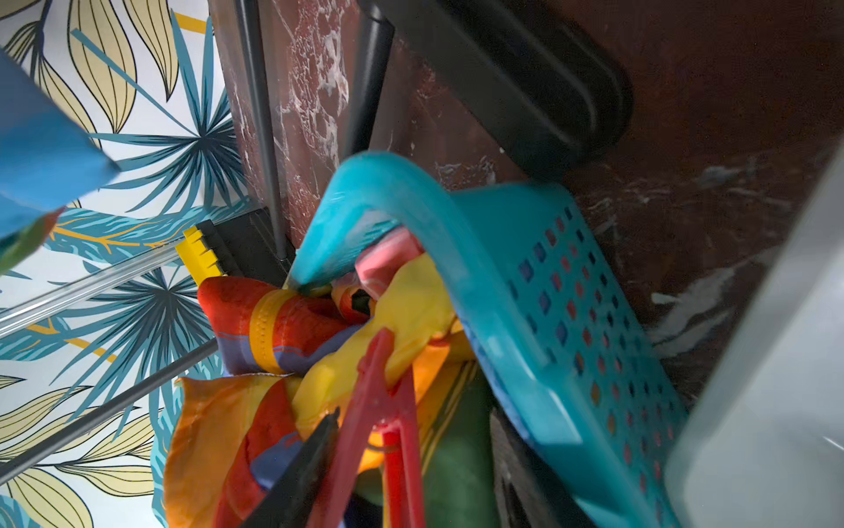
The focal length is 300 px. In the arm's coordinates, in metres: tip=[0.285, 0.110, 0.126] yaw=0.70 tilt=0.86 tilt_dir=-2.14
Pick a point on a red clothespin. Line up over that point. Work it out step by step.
Red clothespin: pixel (382, 409)
Where the gripper would land: (416, 429)
Error right in the image: about -0.009 m
Error up in the image: about 0.008 m
Image right, in the arm's axes = (cos(yaw), sin(yaw)) = (cos(0.70), sin(0.70)) = (0.765, 0.644)
Image up, in the arm's axes = (-sin(yaw), cos(yaw)) = (-0.644, 0.765)
Move = error right * image right + error up * image up = -0.009 * (0.765, 0.644) + 0.008 * (-0.644, 0.765) = (-0.012, 0.000) m
Target = tip + move = (0.285, 0.110) + (-0.012, 0.000) = (0.273, 0.110) m
Distance to move = sqrt((-0.012)^2 + 0.000^2) = 0.012 m
Lined up already (within 0.02 m)? 0.012 < 0.02, so yes
